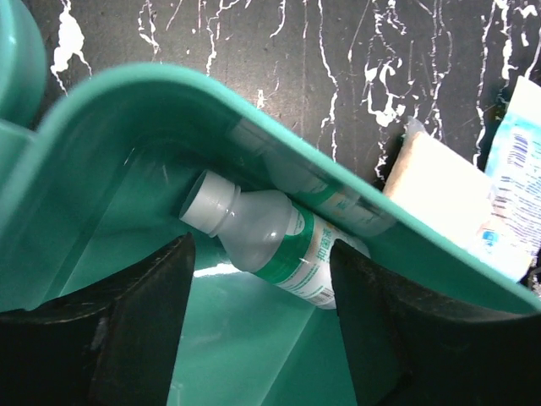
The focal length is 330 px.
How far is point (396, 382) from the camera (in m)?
0.07
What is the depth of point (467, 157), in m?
0.26
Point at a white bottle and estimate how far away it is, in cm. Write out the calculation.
Position in the image: (273, 238)
Endpoints: (248, 272), (291, 203)
Apparent size = √((291 - 248)² + (272 - 203)²) = 81 px
Actual size ≈ 3.8 cm
Distance = focal length × actual size / apparent size = 330 × 3.8 / 81 = 15.5 cm
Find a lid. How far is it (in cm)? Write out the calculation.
Position in the image: (211, 198)
Endpoints: (195, 228), (222, 178)
Apparent size = √((222 - 195)² + (228 - 178)²) = 57 px
Actual size ≈ 2.7 cm
Distance = focal length × actual size / apparent size = 330 × 2.7 / 57 = 15.6 cm
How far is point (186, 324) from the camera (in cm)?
19.9
